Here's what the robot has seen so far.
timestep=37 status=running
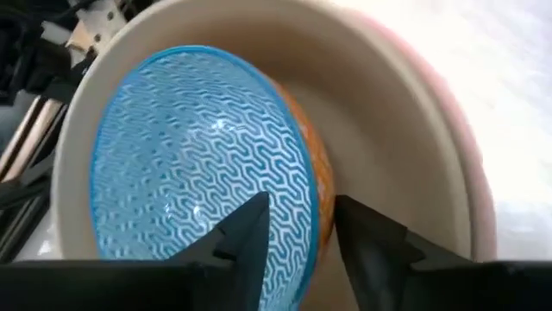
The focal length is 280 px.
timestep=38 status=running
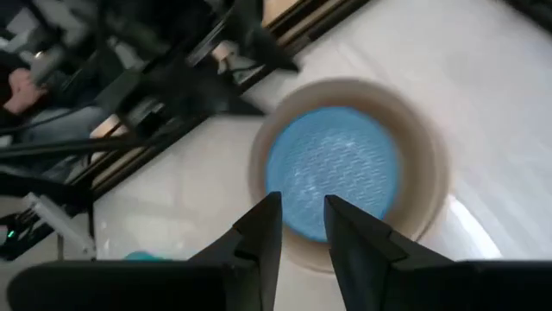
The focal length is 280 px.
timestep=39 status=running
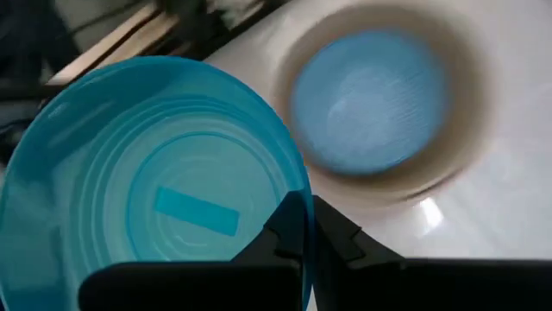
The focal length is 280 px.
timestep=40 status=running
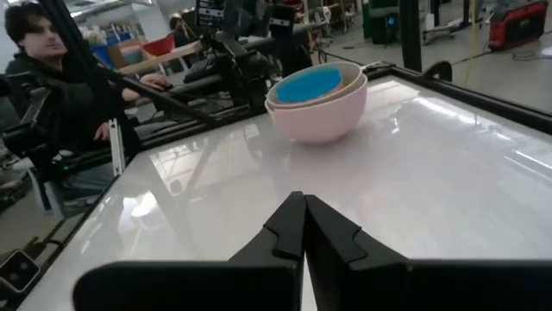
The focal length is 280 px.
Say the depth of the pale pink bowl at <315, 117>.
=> 427 millimeters
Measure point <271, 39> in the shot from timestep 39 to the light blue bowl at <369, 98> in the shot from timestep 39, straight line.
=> 200 millimeters
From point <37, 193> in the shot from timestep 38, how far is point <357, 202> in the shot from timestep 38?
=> 524 millimeters
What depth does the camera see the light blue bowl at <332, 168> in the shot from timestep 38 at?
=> 263 millimeters
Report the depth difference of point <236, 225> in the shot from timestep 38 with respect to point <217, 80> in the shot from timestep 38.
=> -143 millimeters
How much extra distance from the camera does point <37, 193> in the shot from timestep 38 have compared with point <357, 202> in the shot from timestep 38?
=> 223 millimeters
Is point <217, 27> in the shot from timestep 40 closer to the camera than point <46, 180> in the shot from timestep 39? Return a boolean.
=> false
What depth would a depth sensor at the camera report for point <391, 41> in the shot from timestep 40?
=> 3552 millimeters
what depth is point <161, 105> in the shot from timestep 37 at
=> 122 millimeters
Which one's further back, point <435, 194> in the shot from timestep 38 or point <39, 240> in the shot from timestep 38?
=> point <39, 240> in the shot from timestep 38
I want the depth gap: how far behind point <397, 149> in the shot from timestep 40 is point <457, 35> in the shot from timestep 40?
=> 2995 millimeters
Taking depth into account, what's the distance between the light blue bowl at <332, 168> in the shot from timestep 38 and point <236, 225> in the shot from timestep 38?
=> 198 millimeters
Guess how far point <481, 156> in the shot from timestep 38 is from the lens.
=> 291 millimeters
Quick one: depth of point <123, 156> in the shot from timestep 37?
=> 131 millimeters
